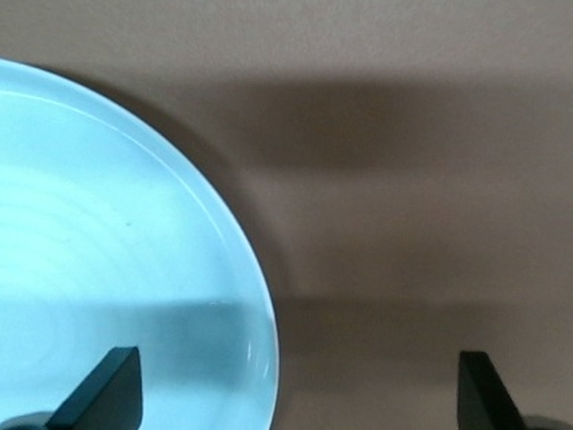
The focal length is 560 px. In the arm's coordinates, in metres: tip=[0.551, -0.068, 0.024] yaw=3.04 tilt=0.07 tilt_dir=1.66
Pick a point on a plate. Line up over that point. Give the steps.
Plate: pixel (51, 236)
Where the gripper would land: (308, 327)
Gap right in the image ≈ -0.082 m
Gap up in the image ≈ 0.034 m
Image right, in the arm's axes = (cos(yaw), sin(yaw)) = (cos(3.04), sin(3.04)) = (-0.995, 0.101)
Image up, in the arm's axes = (-sin(yaw), cos(yaw)) = (-0.101, -0.995)
Move = gap right × image right + gap up × image up = -0.082 × (-0.995, 0.101) + 0.034 × (-0.101, -0.995) = (0.078, -0.042) m
Target = tip + move = (0.551, -0.068) + (0.078, -0.042) = (0.629, -0.110) m
Distance to move = √(0.078² + (-0.042)²) = 0.089 m
Lined up to begin with (within 0.02 m)? 0.089 ≥ 0.02, so no
